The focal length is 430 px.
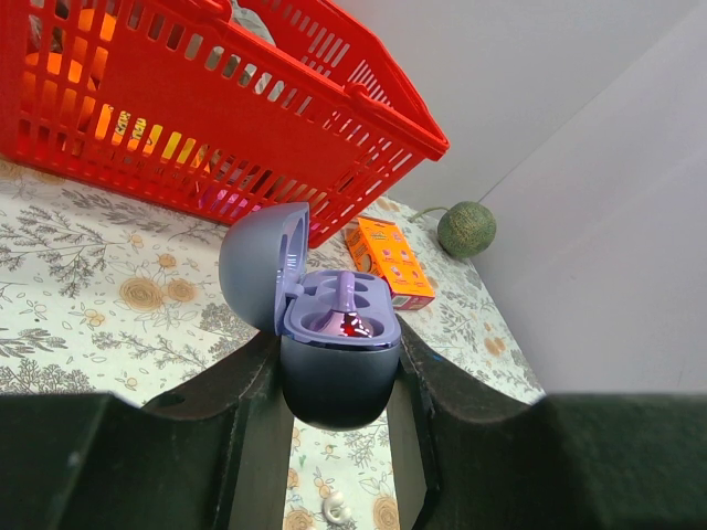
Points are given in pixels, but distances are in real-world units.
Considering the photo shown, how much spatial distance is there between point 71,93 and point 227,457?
424mm

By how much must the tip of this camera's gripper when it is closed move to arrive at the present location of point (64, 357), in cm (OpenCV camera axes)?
(-21.9, 5.1, 18.8)

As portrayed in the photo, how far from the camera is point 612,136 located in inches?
33.71

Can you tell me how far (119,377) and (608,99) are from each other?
993 millimetres

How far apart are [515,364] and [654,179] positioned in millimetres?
424

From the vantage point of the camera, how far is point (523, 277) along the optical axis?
94.4 centimetres

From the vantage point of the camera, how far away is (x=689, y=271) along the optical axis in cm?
71.5

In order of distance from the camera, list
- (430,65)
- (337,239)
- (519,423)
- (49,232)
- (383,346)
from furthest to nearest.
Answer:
(430,65) → (337,239) → (49,232) → (383,346) → (519,423)

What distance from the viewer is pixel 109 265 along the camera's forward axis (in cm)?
41.4

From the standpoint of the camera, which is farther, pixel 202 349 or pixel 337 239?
pixel 337 239

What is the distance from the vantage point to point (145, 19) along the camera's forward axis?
0.331 meters

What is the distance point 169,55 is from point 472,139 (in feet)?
2.272

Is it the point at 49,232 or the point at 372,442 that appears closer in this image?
the point at 49,232

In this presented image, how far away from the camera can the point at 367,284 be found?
12.3cm

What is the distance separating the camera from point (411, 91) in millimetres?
583

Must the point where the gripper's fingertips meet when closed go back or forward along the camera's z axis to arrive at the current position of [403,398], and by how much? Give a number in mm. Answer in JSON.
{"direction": "back", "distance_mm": 50}

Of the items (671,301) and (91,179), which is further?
(671,301)

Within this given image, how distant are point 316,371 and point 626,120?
0.986 m

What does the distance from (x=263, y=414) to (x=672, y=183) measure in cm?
91.6

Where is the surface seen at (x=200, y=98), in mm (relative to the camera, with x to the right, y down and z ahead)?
(-134, -157, 398)

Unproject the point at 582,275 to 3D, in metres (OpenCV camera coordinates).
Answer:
(0.469, 0.013, 0.847)

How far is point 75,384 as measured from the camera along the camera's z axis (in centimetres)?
33.0

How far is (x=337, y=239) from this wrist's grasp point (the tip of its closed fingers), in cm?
55.7

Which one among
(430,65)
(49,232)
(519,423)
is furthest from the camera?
(430,65)

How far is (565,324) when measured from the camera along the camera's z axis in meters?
0.855

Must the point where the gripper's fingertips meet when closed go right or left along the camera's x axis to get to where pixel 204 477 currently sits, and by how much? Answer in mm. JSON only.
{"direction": "left", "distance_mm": 17}

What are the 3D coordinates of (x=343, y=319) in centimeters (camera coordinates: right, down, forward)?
(0.0, 1.1, 9.5)
